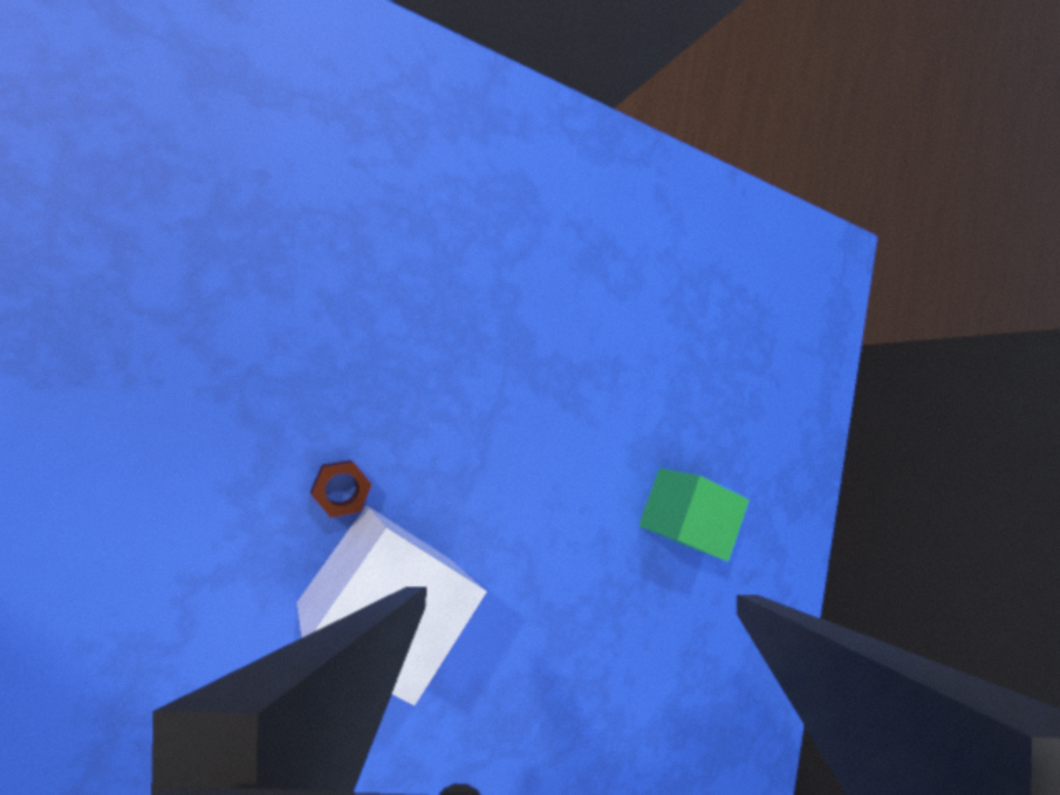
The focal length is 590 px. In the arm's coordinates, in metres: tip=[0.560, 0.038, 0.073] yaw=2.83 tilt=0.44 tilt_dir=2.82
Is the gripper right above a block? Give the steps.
Block: at (381, 572)
Where the gripper would land: (450, 514)
Offset right in the image ≈ -0.036 m
Offset up in the image ≈ -0.008 m
Image right, in the arm's axes = (cos(yaw), sin(yaw)) = (cos(2.83), sin(2.83)) = (-0.952, 0.307)
Image up, in the arm's axes = (-sin(yaw), cos(yaw)) = (-0.307, -0.952)
Move = offset right · image right + offset up · image up = -0.036 · (-0.952, 0.307) + (-0.008) · (-0.307, -0.952) = (0.037, -0.003) m
Target = tip + move = (0.560, 0.038) + (0.037, -0.003) = (0.597, 0.035) m
Distance to move = √(0.037² + (-0.003)²) = 0.037 m
Lined up (within 0.02 m)? 0.037 ≥ 0.02, so no
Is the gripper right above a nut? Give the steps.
Nut: at (348, 504)
Where the gripper would land: (450, 514)
Offset right in the image ≈ -0.043 m
Offset up in the image ≈ 0.008 m
Image right, in the arm's axes = (cos(yaw), sin(yaw)) = (cos(2.83), sin(2.83)) = (-0.952, 0.307)
Image up, in the arm's axes = (-sin(yaw), cos(yaw)) = (-0.307, -0.952)
Move = offset right · image right + offset up · image up = -0.043 · (-0.952, 0.307) + 0.008 · (-0.307, -0.952) = (0.038, -0.021) m
Target = tip + move = (0.560, 0.038) + (0.038, -0.021) = (0.598, 0.017) m
Distance to move = √(0.038² + (-0.021)²) = 0.043 m
Lined up (within 0.02 m)? 0.043 ≥ 0.02, so no
